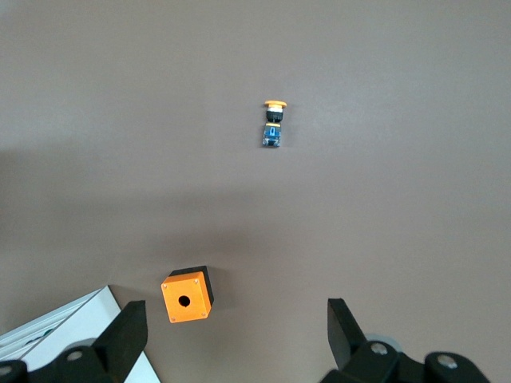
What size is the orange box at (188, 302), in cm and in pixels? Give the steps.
True size ≈ 8.7 cm
Opposite edges: (182, 272), (192, 320)
Size in the image = √((192 − 182)² + (320 − 272)²) = 49 px
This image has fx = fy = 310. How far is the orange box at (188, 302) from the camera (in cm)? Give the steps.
Depth = focal length × true size / size in the image = 310 × 8.7 / 49 = 55.0 cm
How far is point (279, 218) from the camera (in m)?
0.584
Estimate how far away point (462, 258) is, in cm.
57.2
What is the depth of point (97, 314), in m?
0.560
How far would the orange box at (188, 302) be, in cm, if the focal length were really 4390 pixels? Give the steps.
Depth = focal length × true size / size in the image = 4390 × 8.7 / 49 = 779.4 cm
